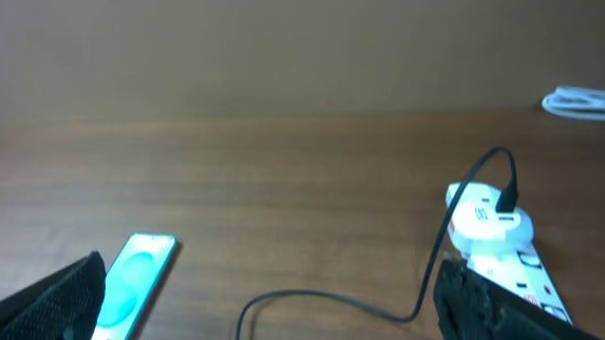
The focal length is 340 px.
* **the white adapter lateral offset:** Right: 20.6 centimeters.
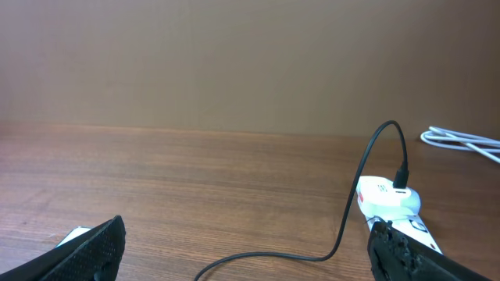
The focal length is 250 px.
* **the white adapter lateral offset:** Right: 17.5 centimeters.
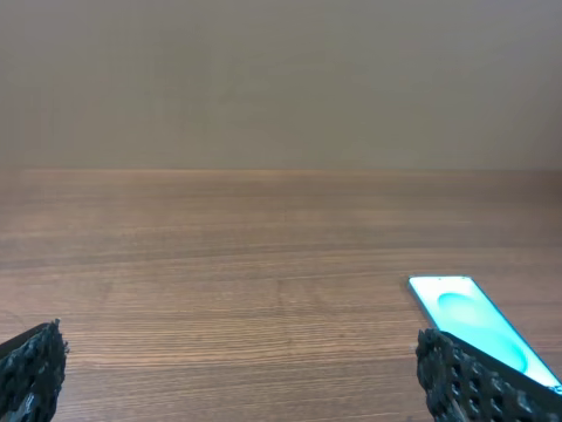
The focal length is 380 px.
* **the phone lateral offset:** Right: 19.9 centimeters.
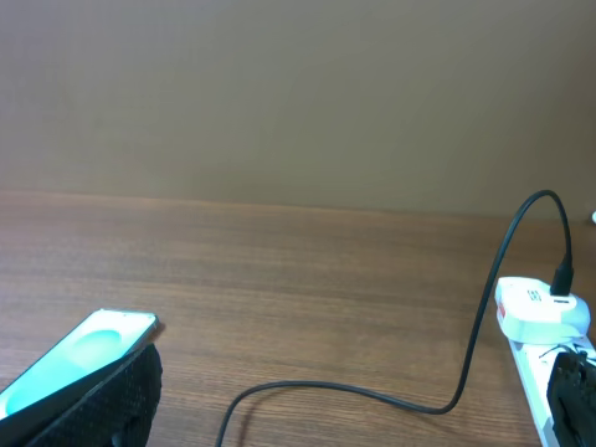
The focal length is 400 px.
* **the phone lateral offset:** Left: 22.2 centimeters.
